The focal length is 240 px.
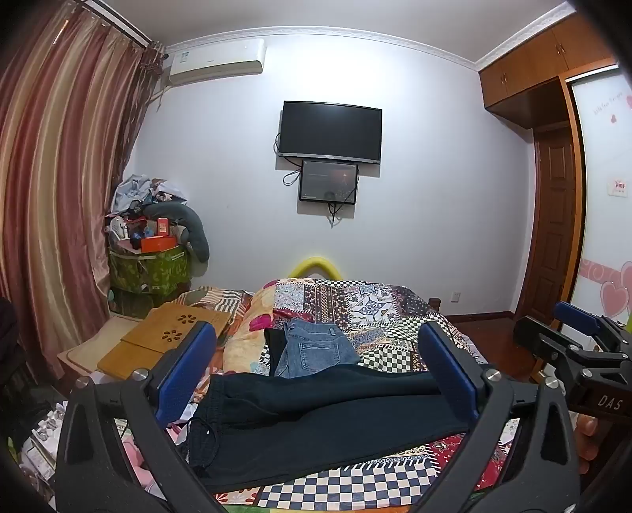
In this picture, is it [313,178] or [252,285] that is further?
[252,285]

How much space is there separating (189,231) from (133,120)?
1172 mm

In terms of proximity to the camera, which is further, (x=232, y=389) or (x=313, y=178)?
(x=313, y=178)

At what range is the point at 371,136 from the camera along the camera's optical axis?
159.5 centimetres

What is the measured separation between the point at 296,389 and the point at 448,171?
76.37 inches

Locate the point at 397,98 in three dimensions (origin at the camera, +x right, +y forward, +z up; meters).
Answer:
(0.648, 1.585, 1.258)

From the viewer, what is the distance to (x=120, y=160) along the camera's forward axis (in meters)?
1.41

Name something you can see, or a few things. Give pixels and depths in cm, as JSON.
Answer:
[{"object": "bed", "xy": [395, 316], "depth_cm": 92.2}, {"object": "green bin", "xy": [146, 272], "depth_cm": 135.6}]

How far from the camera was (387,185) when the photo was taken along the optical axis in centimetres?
173.8

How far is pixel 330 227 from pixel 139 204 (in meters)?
1.54

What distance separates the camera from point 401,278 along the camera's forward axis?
1.90m

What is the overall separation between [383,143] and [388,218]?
58.8cm

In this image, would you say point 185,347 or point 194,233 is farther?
point 194,233

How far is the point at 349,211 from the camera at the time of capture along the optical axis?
1776 mm

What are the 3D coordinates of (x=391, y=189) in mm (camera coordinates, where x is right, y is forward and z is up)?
(561, 1744, 491)

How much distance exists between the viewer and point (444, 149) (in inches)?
65.97

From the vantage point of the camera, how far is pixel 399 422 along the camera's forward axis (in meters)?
0.35

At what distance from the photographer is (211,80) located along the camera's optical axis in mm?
1524
